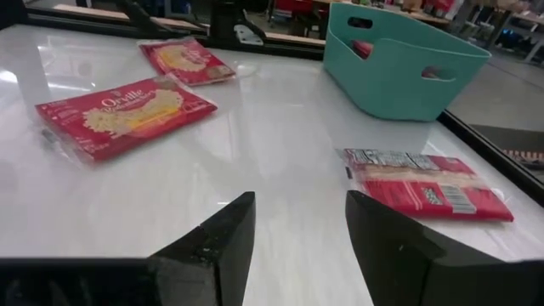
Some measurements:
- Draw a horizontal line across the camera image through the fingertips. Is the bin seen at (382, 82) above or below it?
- above
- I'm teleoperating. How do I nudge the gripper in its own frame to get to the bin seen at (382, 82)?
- 0.145m to the right, 0.015m up, 0.307m forward
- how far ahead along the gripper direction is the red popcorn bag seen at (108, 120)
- about 0.183m
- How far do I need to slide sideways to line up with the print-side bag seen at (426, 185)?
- 0.153m to the right
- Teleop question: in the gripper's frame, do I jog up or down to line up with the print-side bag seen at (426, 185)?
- down
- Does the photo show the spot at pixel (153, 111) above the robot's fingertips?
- yes
